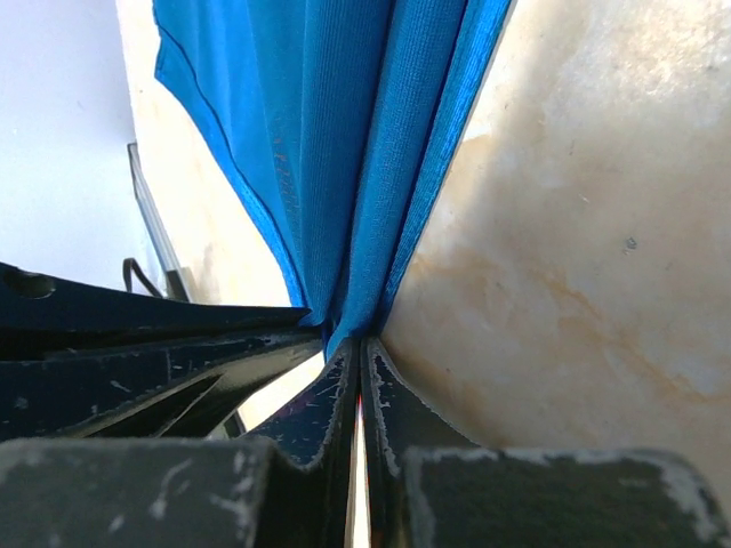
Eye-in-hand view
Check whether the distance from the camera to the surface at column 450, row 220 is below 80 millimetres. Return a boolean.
false
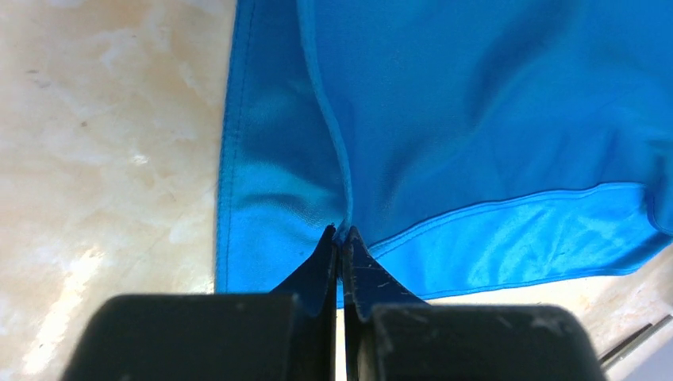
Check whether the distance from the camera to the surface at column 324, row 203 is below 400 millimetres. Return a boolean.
true
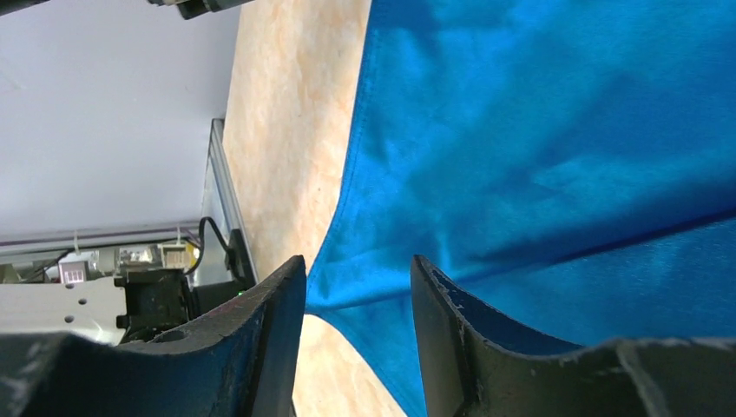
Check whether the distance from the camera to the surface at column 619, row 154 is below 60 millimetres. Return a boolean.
false
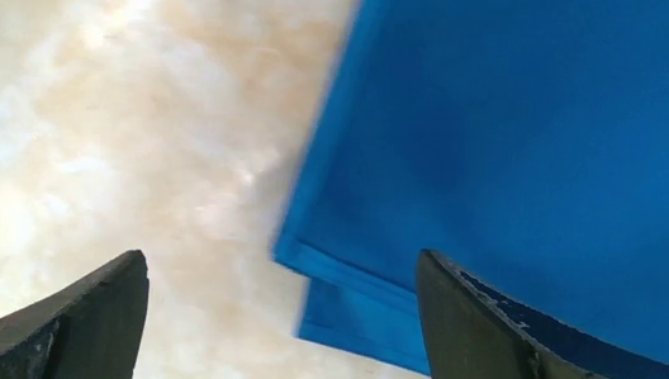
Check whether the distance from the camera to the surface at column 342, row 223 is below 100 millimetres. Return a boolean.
false
